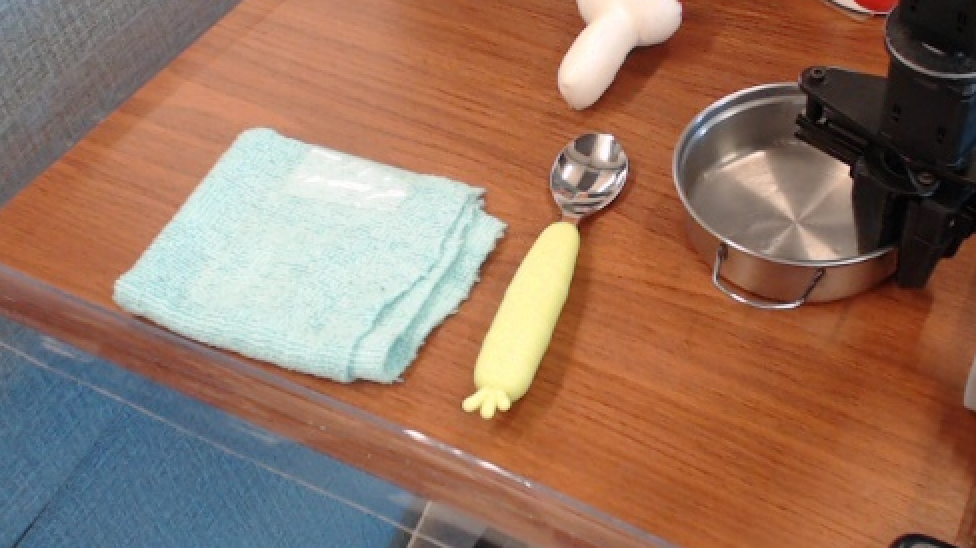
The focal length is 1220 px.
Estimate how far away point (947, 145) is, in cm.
38.4
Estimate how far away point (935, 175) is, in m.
0.41
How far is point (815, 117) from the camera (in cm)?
43.5
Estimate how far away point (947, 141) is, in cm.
38.3
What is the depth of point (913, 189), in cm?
41.9
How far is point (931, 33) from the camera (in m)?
0.36
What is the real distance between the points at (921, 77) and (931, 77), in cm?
0.3
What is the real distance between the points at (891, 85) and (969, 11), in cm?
4.6
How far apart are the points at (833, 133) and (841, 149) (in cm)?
0.7
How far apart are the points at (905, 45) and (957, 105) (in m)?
0.03
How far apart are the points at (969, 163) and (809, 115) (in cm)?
6.6
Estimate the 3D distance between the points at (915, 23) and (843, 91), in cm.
5.9
